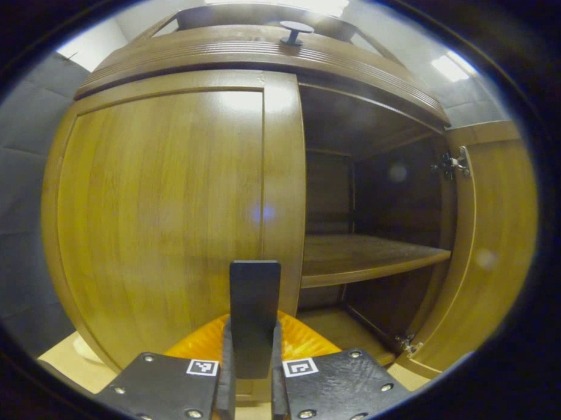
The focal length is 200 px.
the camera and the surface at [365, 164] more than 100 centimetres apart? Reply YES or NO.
NO
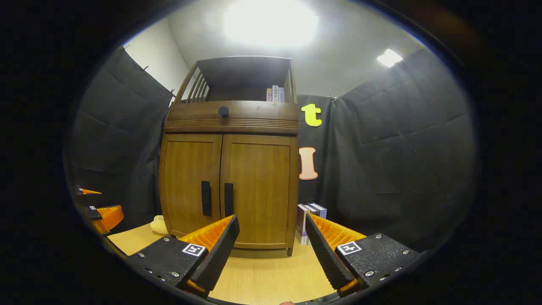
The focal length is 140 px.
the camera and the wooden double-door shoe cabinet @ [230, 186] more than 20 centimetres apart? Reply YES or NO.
YES
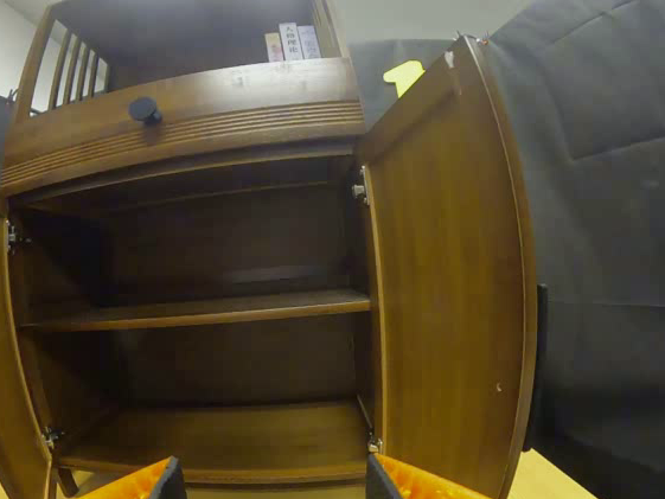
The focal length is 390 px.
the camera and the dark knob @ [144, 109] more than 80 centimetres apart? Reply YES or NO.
NO
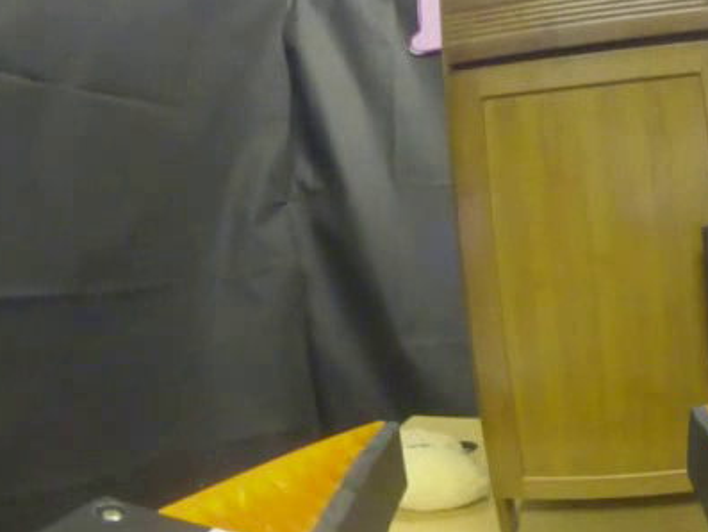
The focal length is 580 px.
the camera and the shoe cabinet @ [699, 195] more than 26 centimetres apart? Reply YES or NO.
YES
